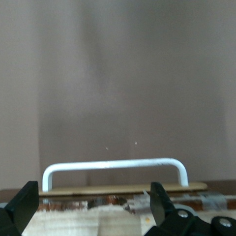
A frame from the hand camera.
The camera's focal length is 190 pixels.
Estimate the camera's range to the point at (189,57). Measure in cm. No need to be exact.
37 cm from the camera.
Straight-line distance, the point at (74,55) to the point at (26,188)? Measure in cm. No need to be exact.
~30 cm
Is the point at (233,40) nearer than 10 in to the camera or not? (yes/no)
no
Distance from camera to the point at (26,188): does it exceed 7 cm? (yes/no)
yes
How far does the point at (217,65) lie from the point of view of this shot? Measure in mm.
The camera is 365 mm from the point at (217,65).
